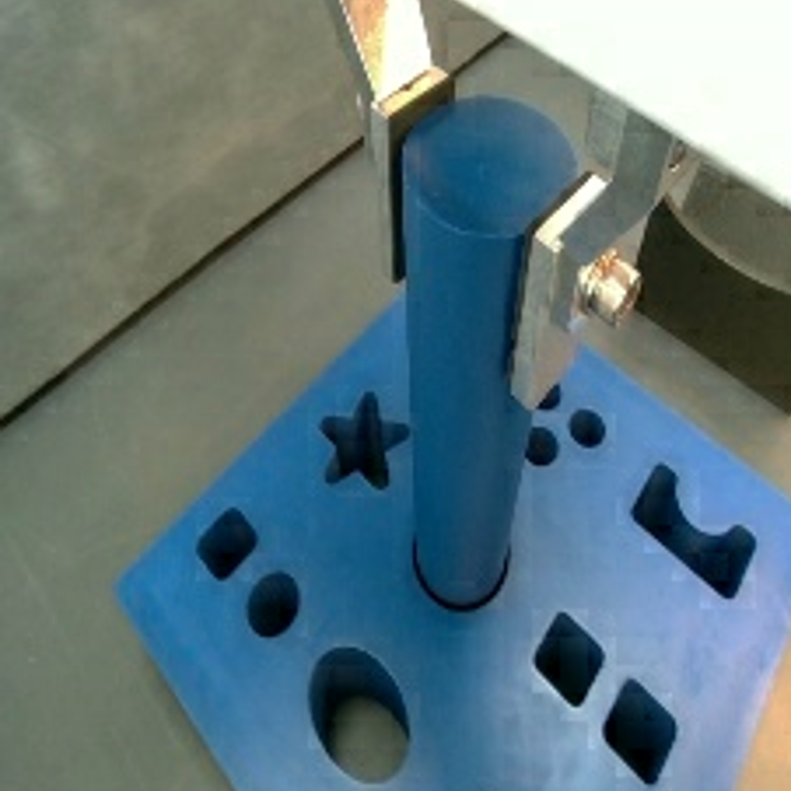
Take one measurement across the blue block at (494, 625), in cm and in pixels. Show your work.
Real size ≈ 24.9 cm
Edge pixels: (185, 515), (752, 717)
Size in the image = √((752 - 185)² + (717 - 515)²) = 602 px
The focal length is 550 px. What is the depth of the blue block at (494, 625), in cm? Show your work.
Depth = focal length × real size / size in the image = 550 × 24.9 / 602 = 22.7 cm
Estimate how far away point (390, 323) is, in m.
0.311
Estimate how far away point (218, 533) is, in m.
0.256
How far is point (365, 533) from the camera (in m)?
0.249
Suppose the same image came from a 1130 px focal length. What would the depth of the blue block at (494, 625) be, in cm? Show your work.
Depth = focal length × real size / size in the image = 1130 × 24.9 / 602 = 46.7 cm
